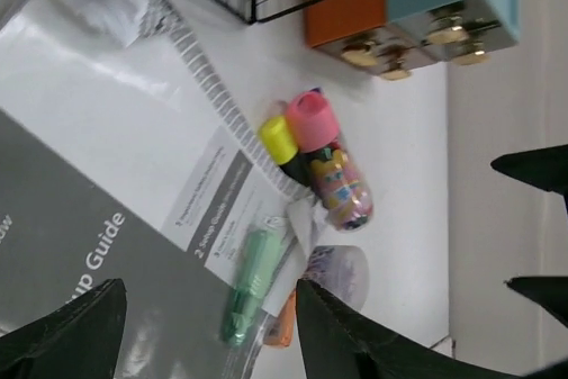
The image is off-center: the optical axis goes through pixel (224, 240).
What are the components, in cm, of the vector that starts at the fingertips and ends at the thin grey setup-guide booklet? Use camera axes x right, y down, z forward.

(-6.8, -5.7, 7.6)

